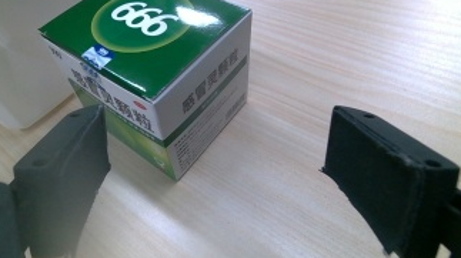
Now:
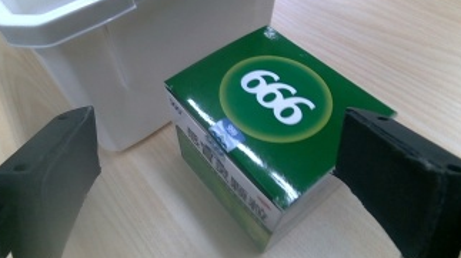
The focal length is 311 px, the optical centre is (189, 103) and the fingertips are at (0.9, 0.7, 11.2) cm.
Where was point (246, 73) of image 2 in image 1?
[116, 7]
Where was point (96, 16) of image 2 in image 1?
out of view
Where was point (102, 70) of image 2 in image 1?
out of view
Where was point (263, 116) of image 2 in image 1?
[132, 35]
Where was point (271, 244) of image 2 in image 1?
[182, 170]
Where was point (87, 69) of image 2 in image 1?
out of view
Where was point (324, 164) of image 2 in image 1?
[188, 58]
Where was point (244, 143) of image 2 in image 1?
[115, 58]
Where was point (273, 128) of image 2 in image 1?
[141, 41]
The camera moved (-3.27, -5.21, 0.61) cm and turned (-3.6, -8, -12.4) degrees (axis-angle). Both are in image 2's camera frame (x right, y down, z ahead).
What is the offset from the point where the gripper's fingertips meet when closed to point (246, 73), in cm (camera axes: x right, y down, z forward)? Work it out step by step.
Same point in image 1: (116, 7)
Lens distortion: small
With the camera's turn undone = (116, 7) rotated by (3.6, 8, 12.4) degrees = (184, -22)
Disparity in y = -22 - 73 = -95 px
Pixels from centre = -22 - 103 = -125 px
Depth = (focal length · move down - pixels from centre · move ahead) / disparity = (311 · (-5.21) - (-125) · 0.61) / (-95) = (-1620.31 - (-76.25)) / (-95) = -1544.06 / (-95) = 16.3 cm
Right of the camera = (x - centre x) · depth / focal length = (246 - 189) · 16.3 / 311 = 3.0 cm
Down from the camera = (y - centre y) · depth / focal length = (73 - 103) · 16.3 / 311 = -1.6 cm
From the fingertips = (right, down, depth) - fingertips = (3.0, -1.6, 16.3) - (0.9, 0.7, 11.2) = (2.1, -2.3, 5.1) cm
If I closed now, would that point be between the fingertips? no
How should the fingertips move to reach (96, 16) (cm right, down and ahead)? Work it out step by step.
Same point in image 1: out of view, so can't triangulate
Estimated depth ≈ 12.9 cm
Right of the camera = (x - centre x) · depth / focal length = (96 - 189) · 12.9 / 311 = -3.9 cm
Down from the camera = (y - centre y) · depth / focal length = (16 - 103) · 12.9 / 311 = -3.6 cm
From the fingertips = (right, down, depth) - fingertips = (-3.9, -3.6, 12.9) - (0.9, 0.7, 11.2) = (-4.8, -4.3, 1.7) cm
If I closed now, would that point be between the fingertips? no
